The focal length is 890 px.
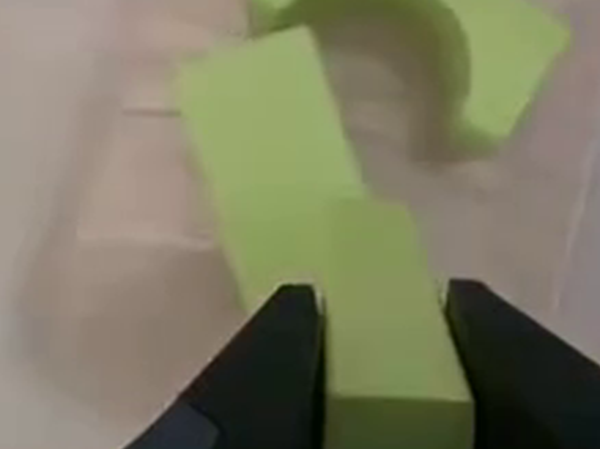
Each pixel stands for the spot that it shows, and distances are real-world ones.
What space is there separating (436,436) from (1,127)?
0.154 metres

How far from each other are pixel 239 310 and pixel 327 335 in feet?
0.360

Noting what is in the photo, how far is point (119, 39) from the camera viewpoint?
207mm

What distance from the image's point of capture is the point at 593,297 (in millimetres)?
204

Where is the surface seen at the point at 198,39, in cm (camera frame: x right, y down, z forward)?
(-2.4, -4.3, 20.6)

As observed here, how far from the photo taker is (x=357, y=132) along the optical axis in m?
0.207

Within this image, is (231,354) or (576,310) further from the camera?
(576,310)

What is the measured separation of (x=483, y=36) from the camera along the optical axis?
0.172 meters

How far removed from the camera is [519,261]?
20.5 cm

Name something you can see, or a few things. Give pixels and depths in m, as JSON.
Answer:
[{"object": "lime block", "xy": [379, 288], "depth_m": 0.103}]

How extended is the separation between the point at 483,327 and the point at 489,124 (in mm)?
84

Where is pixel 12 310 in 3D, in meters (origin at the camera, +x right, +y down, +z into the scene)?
(-0.065, 0.019, 0.202)

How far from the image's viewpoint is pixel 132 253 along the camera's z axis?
20.3 cm

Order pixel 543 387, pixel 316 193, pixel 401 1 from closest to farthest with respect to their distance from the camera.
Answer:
pixel 543 387, pixel 316 193, pixel 401 1

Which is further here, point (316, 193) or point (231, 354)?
point (316, 193)

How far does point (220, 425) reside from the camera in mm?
73

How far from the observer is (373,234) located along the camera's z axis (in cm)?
12.0

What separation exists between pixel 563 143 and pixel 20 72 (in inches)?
5.03
